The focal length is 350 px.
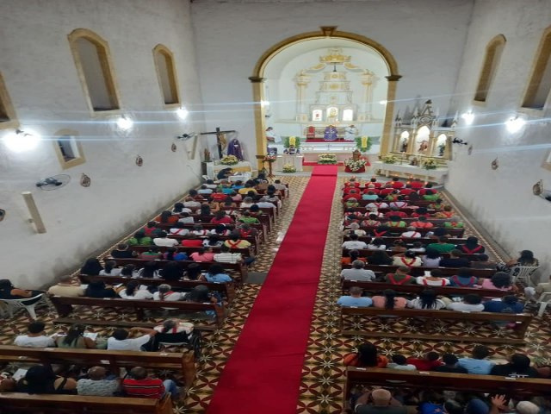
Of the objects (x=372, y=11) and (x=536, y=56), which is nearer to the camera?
(x=536, y=56)

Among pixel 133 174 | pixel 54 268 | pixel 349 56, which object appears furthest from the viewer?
pixel 349 56

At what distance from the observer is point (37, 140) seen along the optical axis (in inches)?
296

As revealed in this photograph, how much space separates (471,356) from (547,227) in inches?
144

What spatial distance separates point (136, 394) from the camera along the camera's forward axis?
14.0ft

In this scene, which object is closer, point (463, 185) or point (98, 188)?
point (98, 188)

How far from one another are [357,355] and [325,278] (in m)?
3.18

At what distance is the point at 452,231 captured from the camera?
8602mm

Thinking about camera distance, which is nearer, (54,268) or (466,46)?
(54,268)

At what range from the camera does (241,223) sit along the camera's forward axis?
9336mm

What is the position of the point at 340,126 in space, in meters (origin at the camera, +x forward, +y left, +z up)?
(25.42, -4.73, 5.85)

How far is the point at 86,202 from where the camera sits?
9.02 m

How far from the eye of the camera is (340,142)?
24.3m

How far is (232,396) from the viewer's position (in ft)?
16.3

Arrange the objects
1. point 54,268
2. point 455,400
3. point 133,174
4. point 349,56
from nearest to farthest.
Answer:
1. point 455,400
2. point 54,268
3. point 133,174
4. point 349,56

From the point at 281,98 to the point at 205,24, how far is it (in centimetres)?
1114

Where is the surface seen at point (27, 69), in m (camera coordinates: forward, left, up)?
(7.29, 5.16, 2.86)

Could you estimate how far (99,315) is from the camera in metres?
6.84

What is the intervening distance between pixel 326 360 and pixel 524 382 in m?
2.62

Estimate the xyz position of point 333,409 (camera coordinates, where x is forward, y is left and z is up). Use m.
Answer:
(4.79, -0.80, -2.77)

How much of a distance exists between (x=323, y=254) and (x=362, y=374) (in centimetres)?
463

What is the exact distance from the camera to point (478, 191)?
11.0 m

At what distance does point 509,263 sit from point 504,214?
7.47 ft
